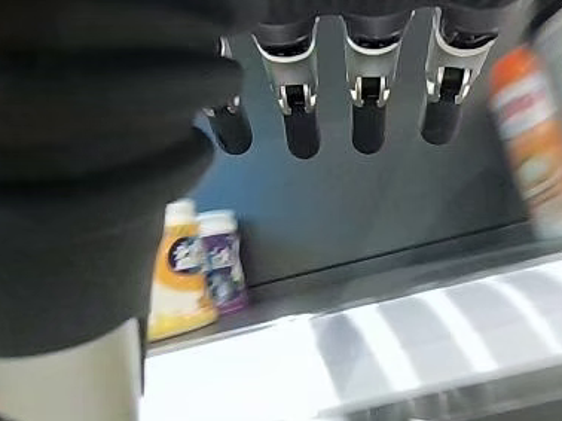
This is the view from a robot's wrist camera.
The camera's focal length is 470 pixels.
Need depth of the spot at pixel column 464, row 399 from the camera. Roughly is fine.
That's 12 cm.

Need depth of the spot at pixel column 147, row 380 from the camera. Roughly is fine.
That's 16 cm.

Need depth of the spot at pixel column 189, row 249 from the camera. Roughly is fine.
That's 31 cm.

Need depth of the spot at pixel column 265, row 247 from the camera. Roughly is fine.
That's 44 cm.

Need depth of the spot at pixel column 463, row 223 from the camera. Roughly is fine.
That's 42 cm.

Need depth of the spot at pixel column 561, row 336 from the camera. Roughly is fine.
That's 12 cm.

